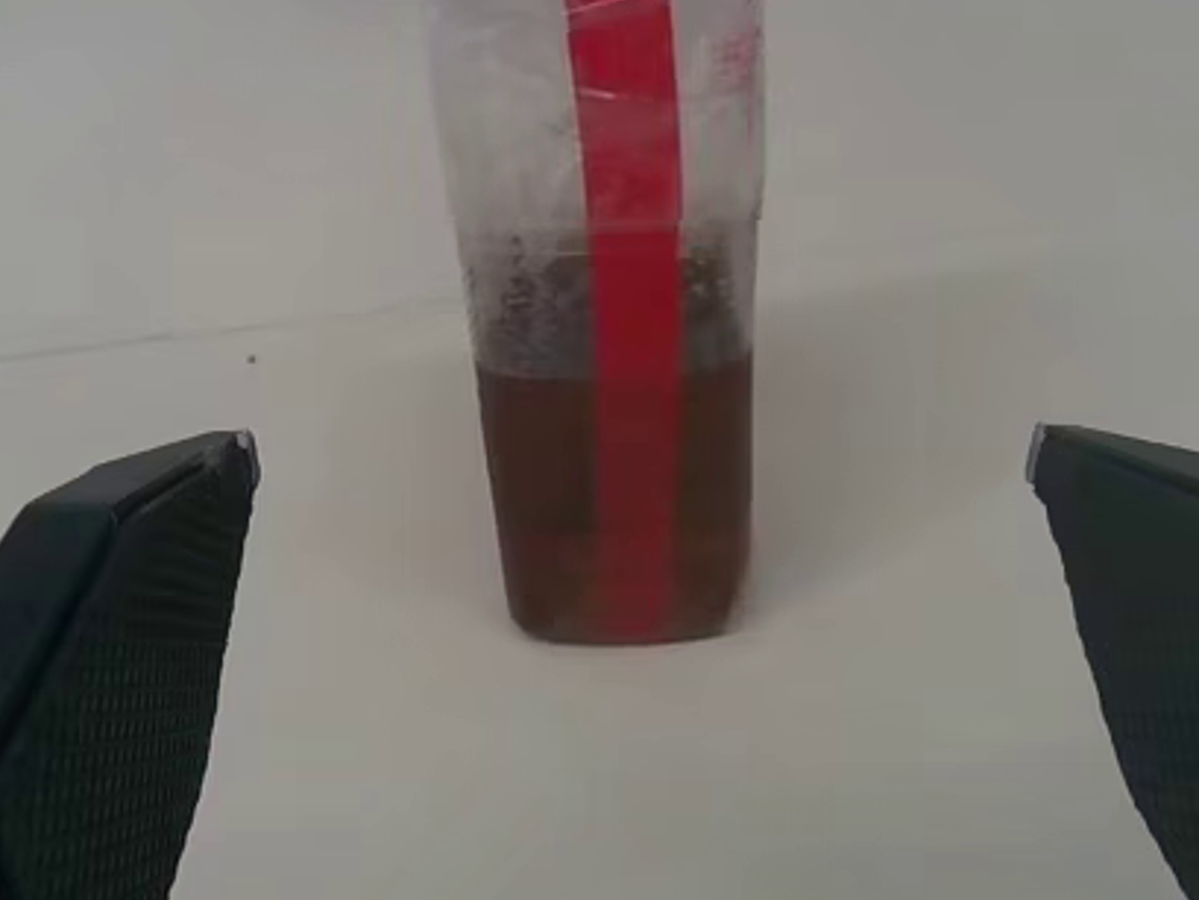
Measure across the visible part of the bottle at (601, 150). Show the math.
Actual size ~ 4.1 cm
Opposite edges: (444, 150), (763, 150)
Size in the image = 763 - 444 = 319 px
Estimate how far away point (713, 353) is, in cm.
16.5
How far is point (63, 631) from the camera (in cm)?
6.6
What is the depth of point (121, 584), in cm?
7.3
